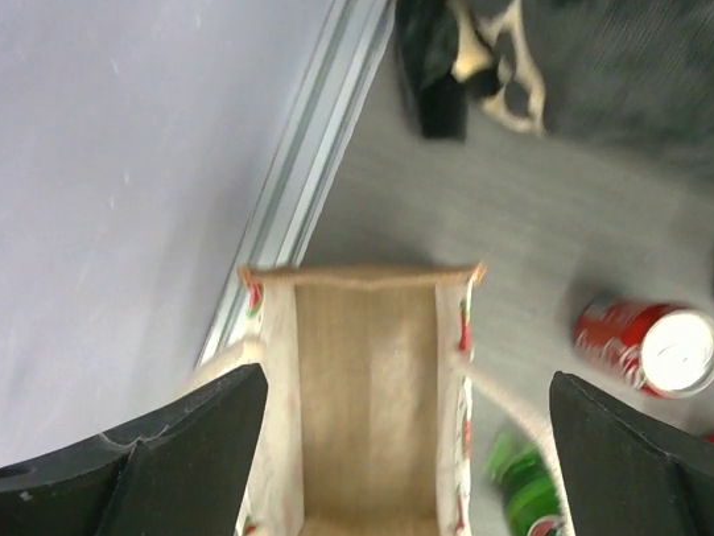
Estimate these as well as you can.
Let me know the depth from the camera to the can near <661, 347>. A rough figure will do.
33 centimetres

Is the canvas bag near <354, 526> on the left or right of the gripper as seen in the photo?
left

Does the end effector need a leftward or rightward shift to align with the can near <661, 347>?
right

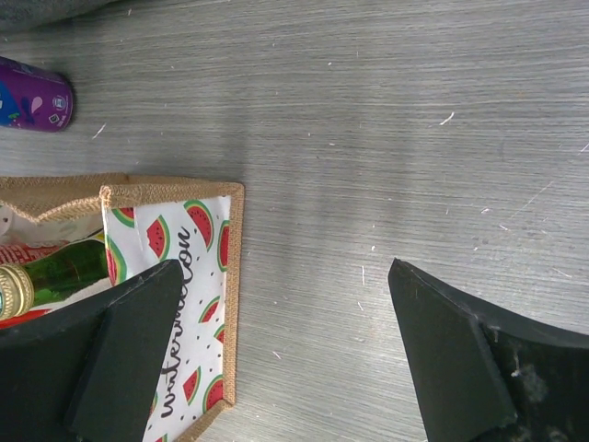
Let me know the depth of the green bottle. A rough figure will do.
20 centimetres

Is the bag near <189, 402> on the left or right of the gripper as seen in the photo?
left

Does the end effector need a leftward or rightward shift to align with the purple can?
left

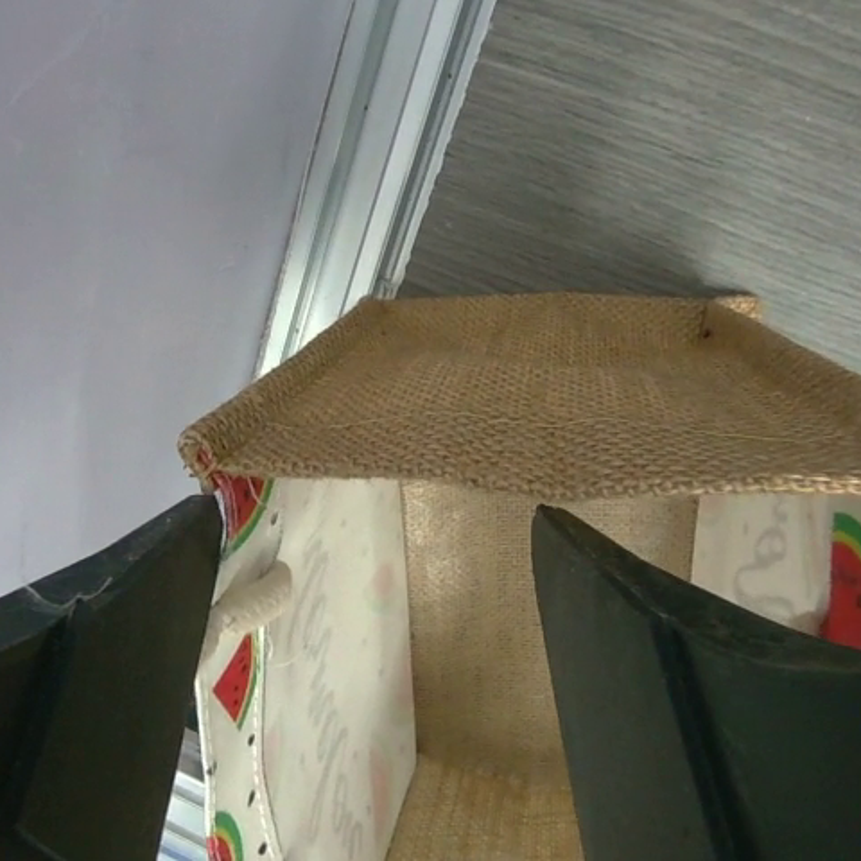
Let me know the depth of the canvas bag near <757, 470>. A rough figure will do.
11 centimetres

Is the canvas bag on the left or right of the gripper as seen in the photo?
right

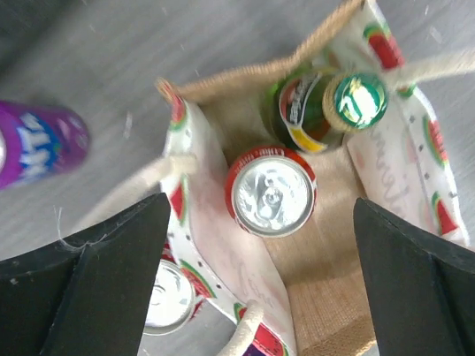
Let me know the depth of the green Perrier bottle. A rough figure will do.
21 centimetres

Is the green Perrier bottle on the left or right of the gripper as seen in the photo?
right

